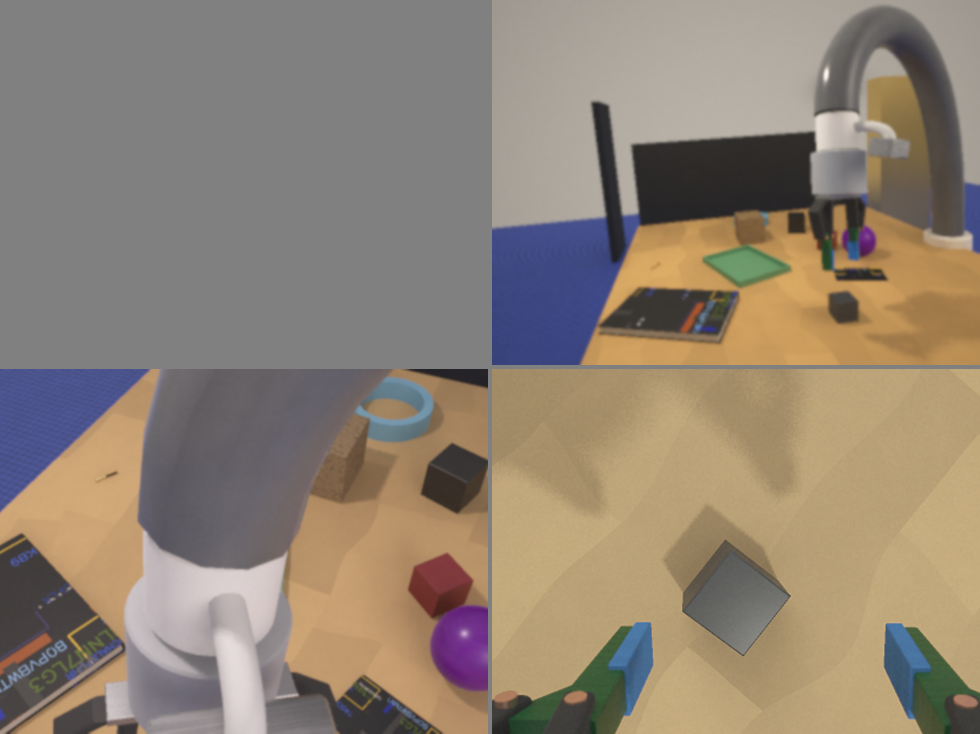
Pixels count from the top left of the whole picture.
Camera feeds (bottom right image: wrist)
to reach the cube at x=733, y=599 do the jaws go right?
No
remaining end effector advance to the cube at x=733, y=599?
0.048m
